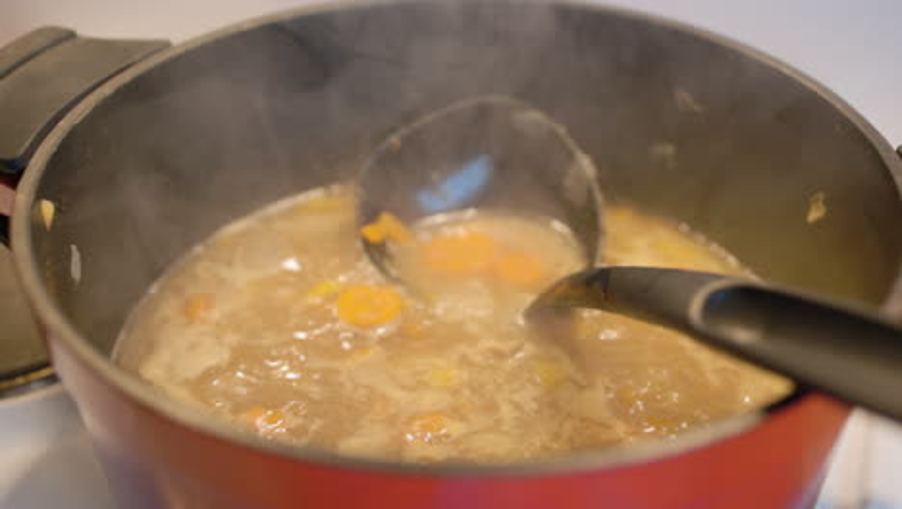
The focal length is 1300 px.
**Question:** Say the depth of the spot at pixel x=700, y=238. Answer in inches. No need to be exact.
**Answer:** 19 in

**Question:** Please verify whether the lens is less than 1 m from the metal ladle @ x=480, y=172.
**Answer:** yes

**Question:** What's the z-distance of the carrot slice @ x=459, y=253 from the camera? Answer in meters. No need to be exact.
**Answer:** 0.47 m

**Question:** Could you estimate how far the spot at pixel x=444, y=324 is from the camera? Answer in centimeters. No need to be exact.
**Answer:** 44 cm

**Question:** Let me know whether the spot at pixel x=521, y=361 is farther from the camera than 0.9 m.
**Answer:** no

